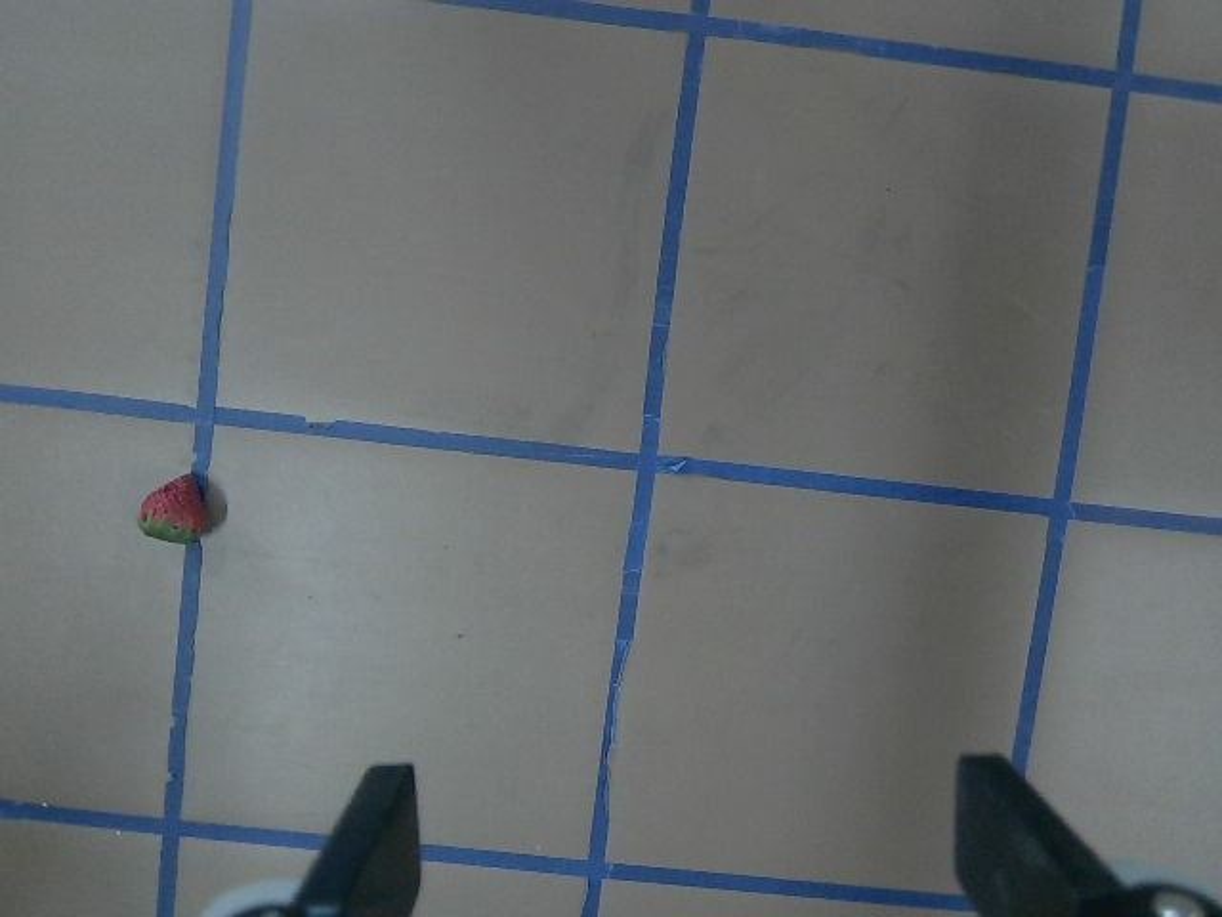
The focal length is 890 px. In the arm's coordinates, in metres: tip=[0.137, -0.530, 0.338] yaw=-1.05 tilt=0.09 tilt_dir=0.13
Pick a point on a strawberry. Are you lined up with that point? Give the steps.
Strawberry: pixel (172, 511)
Going straight down, the gripper lands at: (621, 554)
Error right in the picture ≈ -0.234 m
Error up in the picture ≈ 0.033 m
Picture right, in the arm's axes = (cos(yaw), sin(yaw)) = (cos(-1.05), sin(-1.05)) = (0.498, -0.867)
Picture up, in the arm's axes = (-sin(yaw), cos(yaw)) = (0.867, 0.498)
Move = error right * picture right + error up * picture up = -0.234 * (0.498, -0.867) + 0.033 * (0.867, 0.498) = (-0.088, 0.219) m
New position = tip + move = (0.137, -0.530) + (-0.088, 0.219) = (0.049, -0.311) m
Length of the move = sqrt((-0.088)^2 + 0.219^2) = 0.236 m
Lined up (within 0.02 m)? 0.236 >= 0.02, so no
